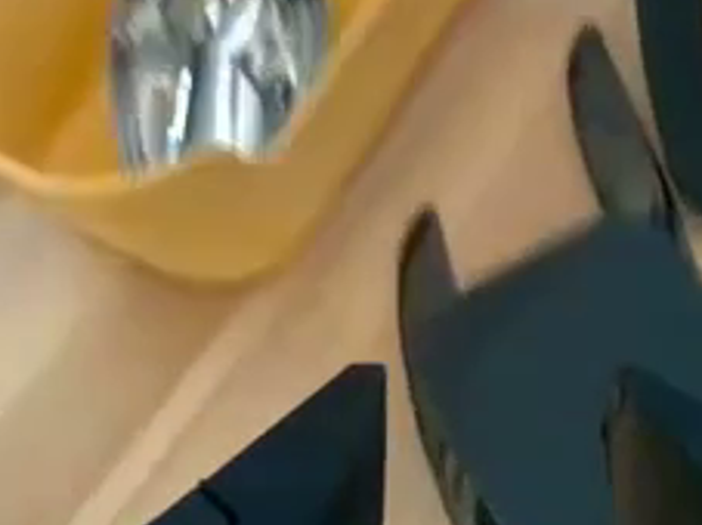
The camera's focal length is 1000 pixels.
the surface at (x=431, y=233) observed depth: 0.303 metres
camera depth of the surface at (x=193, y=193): 0.267 metres
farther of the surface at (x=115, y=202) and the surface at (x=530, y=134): the surface at (x=530, y=134)
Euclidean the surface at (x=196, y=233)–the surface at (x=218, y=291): 0.040 metres
